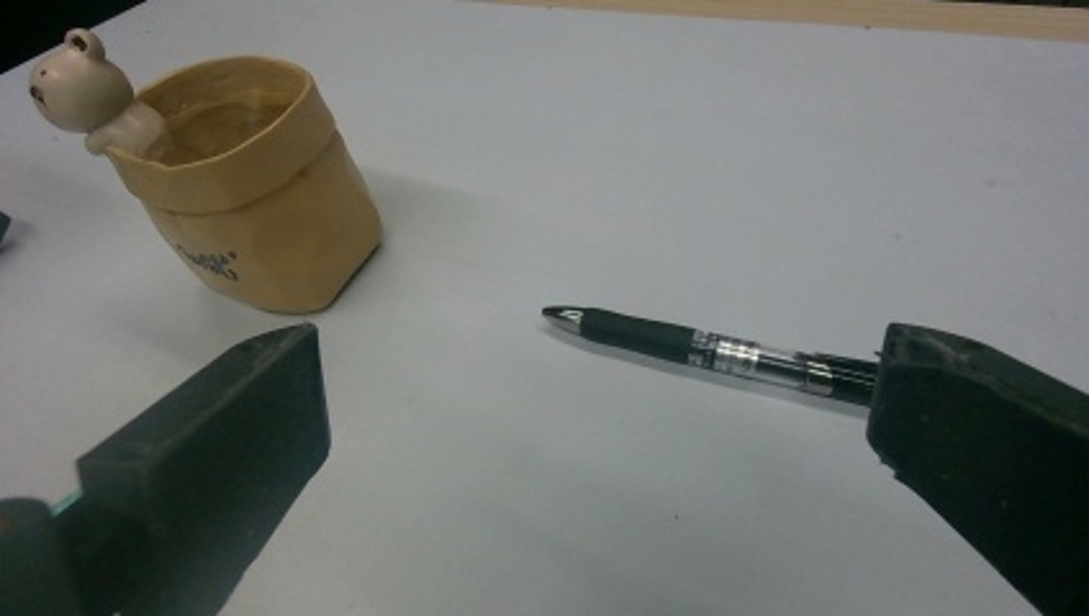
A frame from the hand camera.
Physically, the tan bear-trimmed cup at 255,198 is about 10.3 centimeters in length.
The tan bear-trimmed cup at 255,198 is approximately 7.0 centimeters in width.
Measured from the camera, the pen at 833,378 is 16.7 centimeters away.
